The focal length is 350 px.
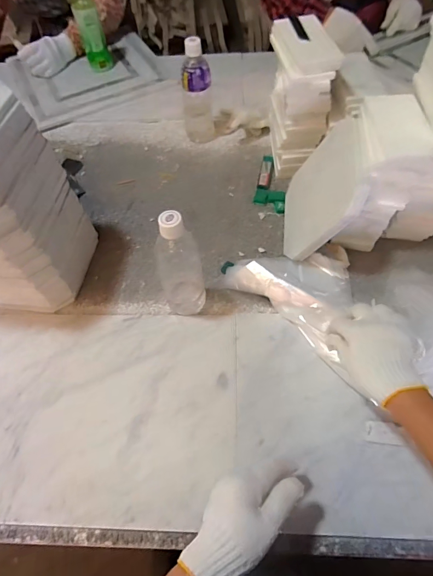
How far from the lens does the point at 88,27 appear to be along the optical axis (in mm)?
946

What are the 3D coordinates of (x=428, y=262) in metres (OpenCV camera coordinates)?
(0.386, -0.047, 0.654)

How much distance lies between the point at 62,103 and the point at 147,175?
38.1 centimetres

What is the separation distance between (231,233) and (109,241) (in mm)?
246

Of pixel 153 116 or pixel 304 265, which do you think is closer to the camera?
pixel 304 265

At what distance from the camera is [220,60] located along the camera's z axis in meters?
1.031

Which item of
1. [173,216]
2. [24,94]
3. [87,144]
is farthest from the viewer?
[24,94]

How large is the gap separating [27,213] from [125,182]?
0.362 m

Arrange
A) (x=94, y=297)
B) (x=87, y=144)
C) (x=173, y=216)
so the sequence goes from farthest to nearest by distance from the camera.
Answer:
1. (x=87, y=144)
2. (x=94, y=297)
3. (x=173, y=216)

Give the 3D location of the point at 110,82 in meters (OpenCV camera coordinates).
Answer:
(-0.305, -0.590, 1.015)

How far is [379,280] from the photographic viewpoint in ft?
2.064

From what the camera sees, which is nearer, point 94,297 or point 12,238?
point 12,238

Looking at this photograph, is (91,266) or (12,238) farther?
(91,266)

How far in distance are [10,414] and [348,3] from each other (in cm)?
134.4

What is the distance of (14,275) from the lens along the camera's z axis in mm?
517

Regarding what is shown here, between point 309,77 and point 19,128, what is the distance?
463 mm

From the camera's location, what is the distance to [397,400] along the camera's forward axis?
0.403 meters

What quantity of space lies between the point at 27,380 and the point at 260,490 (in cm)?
38.9

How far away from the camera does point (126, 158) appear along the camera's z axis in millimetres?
843

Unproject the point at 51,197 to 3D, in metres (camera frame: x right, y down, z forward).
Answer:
(-0.248, -0.137, 0.527)

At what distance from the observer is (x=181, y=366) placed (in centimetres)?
54.6

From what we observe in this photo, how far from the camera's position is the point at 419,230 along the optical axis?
66.0 cm

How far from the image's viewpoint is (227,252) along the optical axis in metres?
0.682
